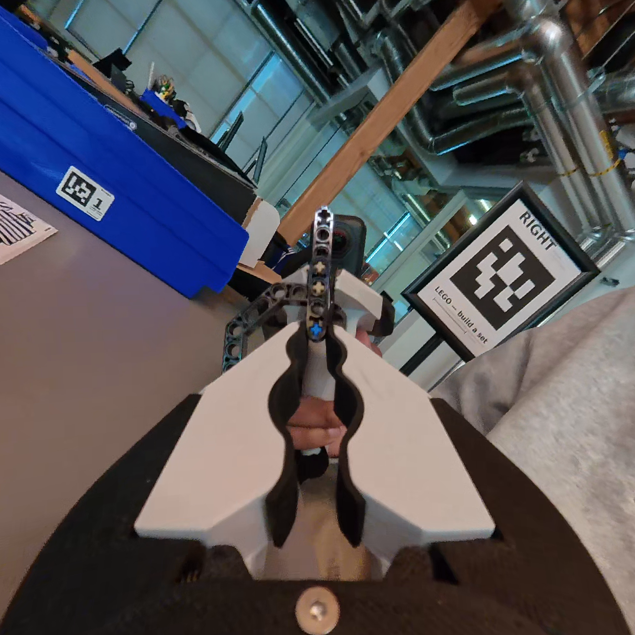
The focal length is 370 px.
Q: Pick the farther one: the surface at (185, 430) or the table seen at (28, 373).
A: The table seen at (28, 373) lies farther out.
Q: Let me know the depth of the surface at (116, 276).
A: Depth: 34.0 centimeters.
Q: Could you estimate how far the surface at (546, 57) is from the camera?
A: The depth is 217.2 centimeters.
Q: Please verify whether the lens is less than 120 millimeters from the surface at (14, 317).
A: No
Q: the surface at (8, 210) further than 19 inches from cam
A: No
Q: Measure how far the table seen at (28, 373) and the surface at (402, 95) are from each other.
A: roughly 307.5 centimeters
